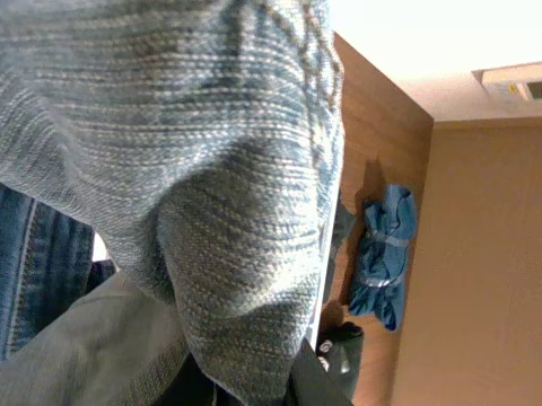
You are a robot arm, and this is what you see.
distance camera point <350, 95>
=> Somewhere near 22.5 in.
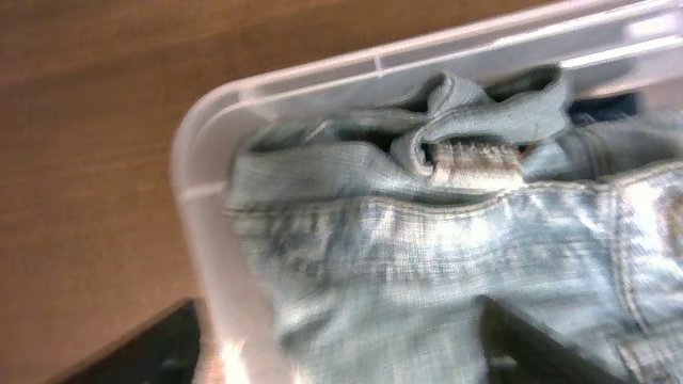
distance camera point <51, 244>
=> Somewhere near 11.2 in.
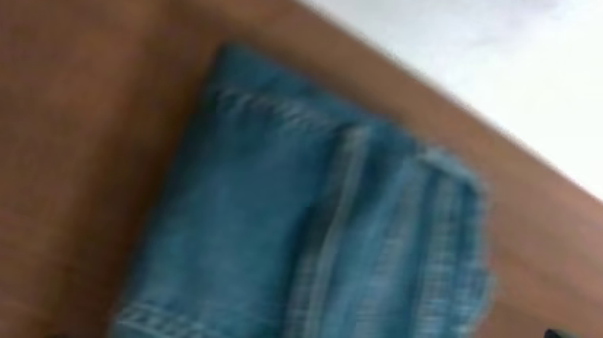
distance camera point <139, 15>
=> Somewhere near 11.5 in.
